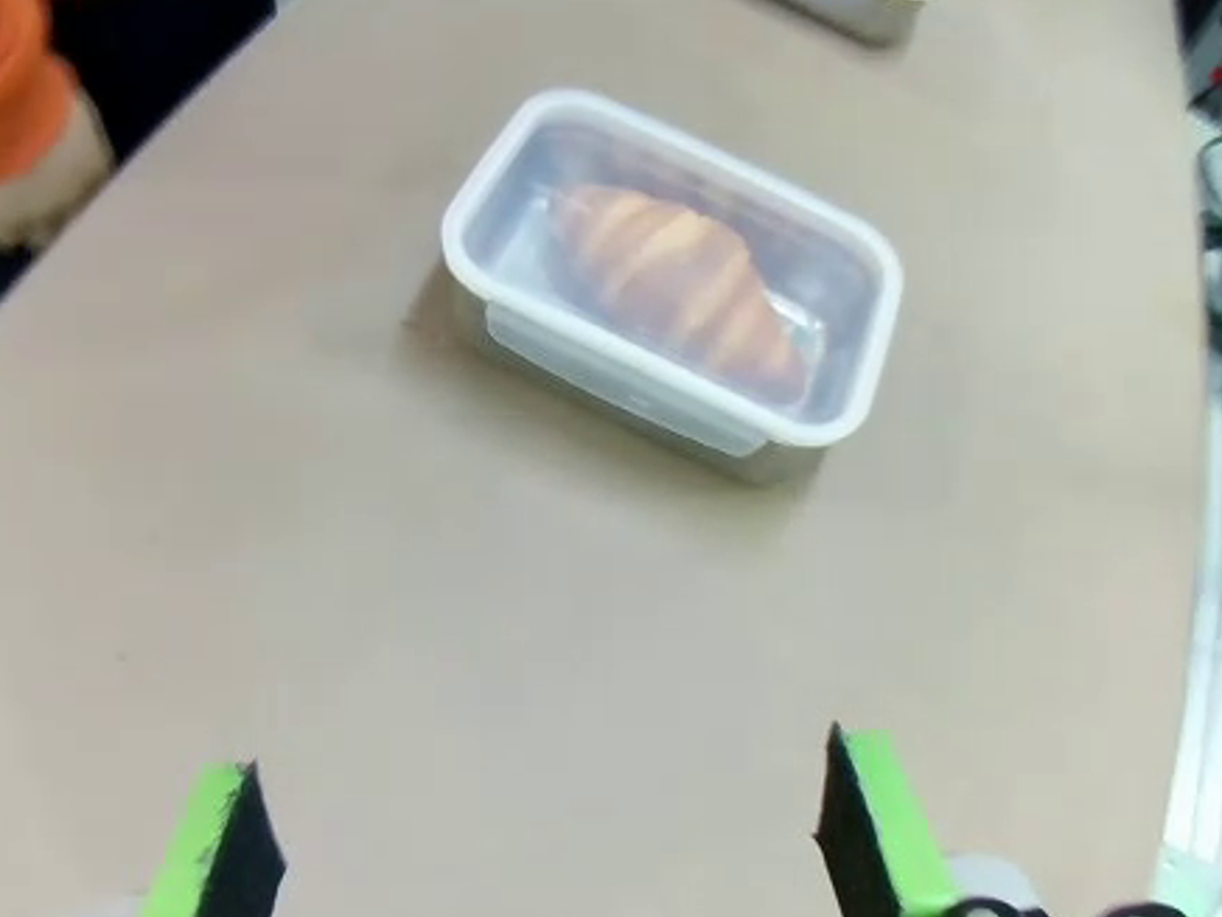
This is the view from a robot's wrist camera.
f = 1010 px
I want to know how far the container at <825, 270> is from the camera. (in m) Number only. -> 0.462
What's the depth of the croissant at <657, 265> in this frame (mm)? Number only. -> 472
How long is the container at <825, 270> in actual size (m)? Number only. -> 0.201
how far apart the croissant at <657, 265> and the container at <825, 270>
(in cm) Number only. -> 8.1
